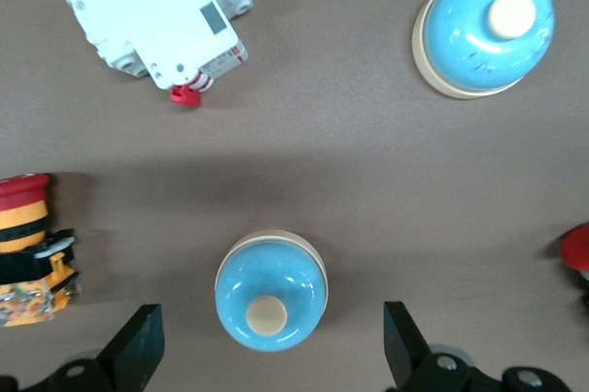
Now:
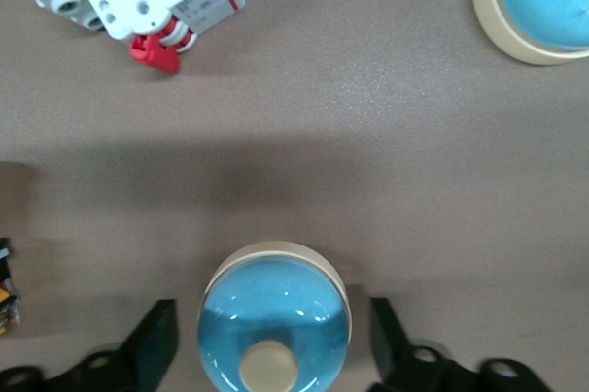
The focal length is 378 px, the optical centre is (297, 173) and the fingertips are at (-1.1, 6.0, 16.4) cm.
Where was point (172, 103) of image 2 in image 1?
[195, 128]
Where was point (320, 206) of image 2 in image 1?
[304, 203]
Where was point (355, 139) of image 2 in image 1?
[329, 153]
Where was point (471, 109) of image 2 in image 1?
[414, 131]
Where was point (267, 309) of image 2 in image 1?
[265, 276]
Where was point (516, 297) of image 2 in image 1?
[452, 270]
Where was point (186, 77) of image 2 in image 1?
[205, 109]
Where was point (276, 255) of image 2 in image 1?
[271, 239]
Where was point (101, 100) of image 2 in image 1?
[143, 127]
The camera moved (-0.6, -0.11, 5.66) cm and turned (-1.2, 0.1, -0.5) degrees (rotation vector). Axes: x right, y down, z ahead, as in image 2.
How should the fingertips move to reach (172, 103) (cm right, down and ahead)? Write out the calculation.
In image 1: (195, 128)
Lens distortion: small
Without the rotation = (195, 128) rotated by (1.2, -0.1, 0.5) degrees = (194, 119)
Disparity in x = 194 − 172 = 22 px
Pixels from centre = 194 − 297 = -103 px
Depth = (focal length × move right − pixels from centre × move ahead) / disparity = (378 × (-0.6) − (-103) × 5.66) / 22 = (-226.8 − (-582.98)) / 22 = 356.18 / 22 = 16.2 cm
Right of the camera = (x − centre x) × depth / focal length = (172 − 297) × 16.2 / 378 = -5.4 cm
Down from the camera = (y − centre y) × depth / focal length = (103 − 173) × 16.2 / 378 = -3.0 cm
Offset = (right, down, depth) − fingertips = (-5.4, -3.0, 16.2) − (-1.1, 6.0, 16.4) = (-4.3, -9.0, -0.2) cm
Would closing now pinch that exact spot? no
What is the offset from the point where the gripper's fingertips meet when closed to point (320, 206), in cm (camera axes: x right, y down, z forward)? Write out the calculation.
In image 1: (304, 203)
Lens distortion: small
Without the rotation = (304, 203) rotated by (1.2, -0.1, 0.5) degrees = (303, 195)
Disparity in x = 303 − 320 = -17 px
Pixels from centre = 303 − 297 = 6 px
Depth = (focal length × move right − pixels from centre × move ahead) / disparity = (378 × (-0.6) − 6 × 5.66) / (-17) = (-226.8 − 33.96) / (-17) = -260.76 / (-17) = 15.3 cm
Right of the camera = (x − centre x) × depth / focal length = (320 − 297) × 15.3 / 378 = 0.9 cm
Down from the camera = (y − centre y) × depth / focal length = (206 − 173) × 15.3 / 378 = 1.3 cm
Offset = (right, down, depth) − fingertips = (0.9, 1.3, 15.3) − (-1.1, 6.0, 16.4) = (2.0, -4.7, -1.1) cm
Would closing now pinch that exact spot? no
